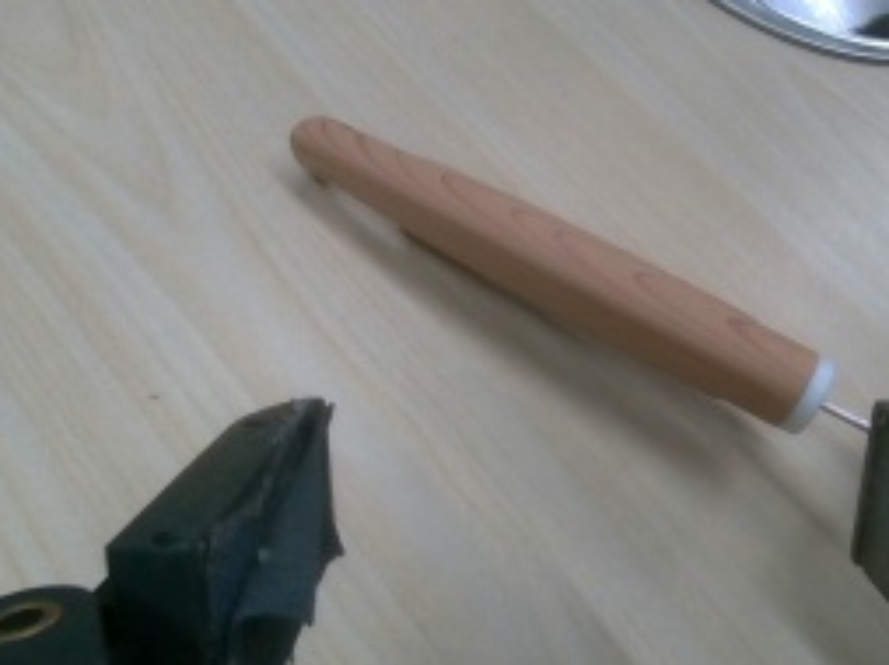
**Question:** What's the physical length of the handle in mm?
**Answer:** approximately 123 mm

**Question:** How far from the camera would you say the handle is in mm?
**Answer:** approximately 149 mm

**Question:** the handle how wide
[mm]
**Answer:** approximately 17 mm

